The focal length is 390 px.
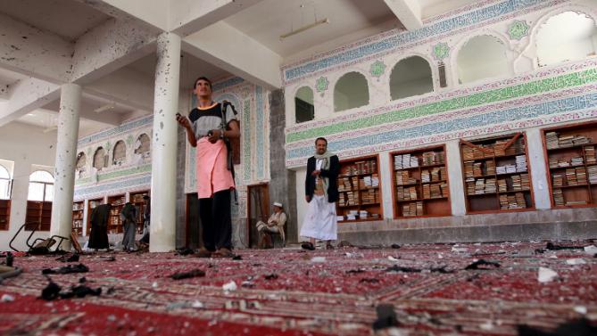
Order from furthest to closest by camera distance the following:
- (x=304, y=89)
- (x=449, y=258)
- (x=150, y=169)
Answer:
(x=150, y=169) → (x=304, y=89) → (x=449, y=258)

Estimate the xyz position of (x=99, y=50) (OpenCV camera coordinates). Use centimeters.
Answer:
(-385, -228, 748)

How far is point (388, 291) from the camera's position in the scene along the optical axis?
42.9 inches

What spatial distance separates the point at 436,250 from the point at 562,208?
3670 mm

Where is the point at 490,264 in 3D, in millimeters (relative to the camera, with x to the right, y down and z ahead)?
(870, 437, 1753)

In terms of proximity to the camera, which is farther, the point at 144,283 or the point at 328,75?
the point at 328,75

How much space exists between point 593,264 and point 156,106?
19.5ft

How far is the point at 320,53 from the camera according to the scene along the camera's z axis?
8.55m

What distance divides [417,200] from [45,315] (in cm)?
696

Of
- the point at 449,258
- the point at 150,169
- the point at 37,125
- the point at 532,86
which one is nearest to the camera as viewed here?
the point at 449,258

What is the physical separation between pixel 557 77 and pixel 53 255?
7.89 m

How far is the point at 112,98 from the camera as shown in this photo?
9633mm

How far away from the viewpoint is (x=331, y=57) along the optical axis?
27.6ft

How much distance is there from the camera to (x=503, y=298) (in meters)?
0.93

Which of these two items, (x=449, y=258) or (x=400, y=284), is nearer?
(x=400, y=284)

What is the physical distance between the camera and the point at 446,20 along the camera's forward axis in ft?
23.5

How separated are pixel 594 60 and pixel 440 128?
7.94 feet

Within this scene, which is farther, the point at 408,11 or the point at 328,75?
the point at 328,75

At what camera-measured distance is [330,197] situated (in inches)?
197

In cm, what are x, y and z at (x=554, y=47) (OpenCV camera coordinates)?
(589, -277, 890)

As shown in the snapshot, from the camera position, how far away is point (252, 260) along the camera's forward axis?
2738 mm

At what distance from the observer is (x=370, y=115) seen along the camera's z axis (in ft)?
25.4

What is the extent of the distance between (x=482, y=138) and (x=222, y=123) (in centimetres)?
511
